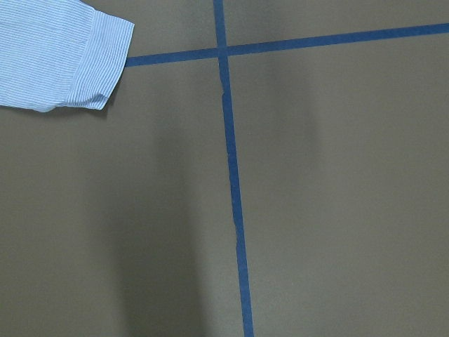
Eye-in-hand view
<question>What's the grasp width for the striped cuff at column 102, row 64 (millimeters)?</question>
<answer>Best guess: 45mm.</answer>
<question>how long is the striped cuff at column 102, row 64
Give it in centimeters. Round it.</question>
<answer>around 10cm</answer>
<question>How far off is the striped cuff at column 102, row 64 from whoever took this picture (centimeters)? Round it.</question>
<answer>Somewhere near 34cm.</answer>
